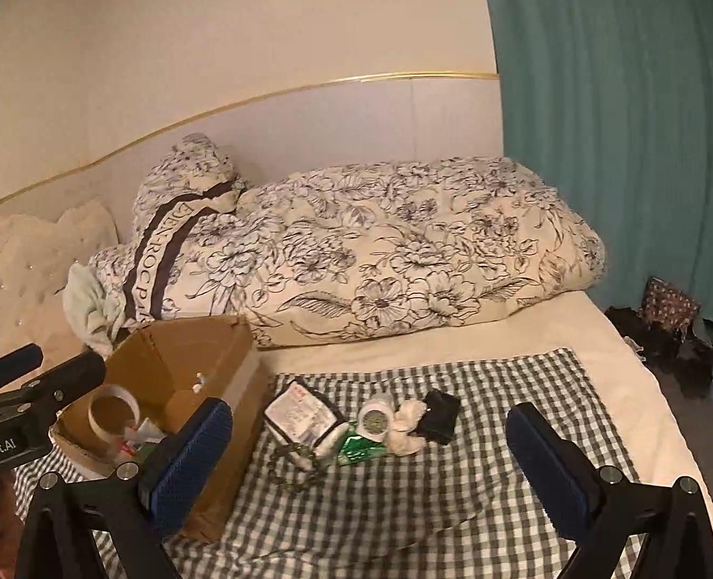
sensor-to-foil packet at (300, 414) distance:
16 inches.
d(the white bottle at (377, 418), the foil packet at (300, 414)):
5 inches.
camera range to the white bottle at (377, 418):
14 inches.
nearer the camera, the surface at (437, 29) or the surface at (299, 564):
The surface at (299, 564).
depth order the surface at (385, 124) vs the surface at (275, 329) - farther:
The surface at (385, 124).
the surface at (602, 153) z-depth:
40 inches.
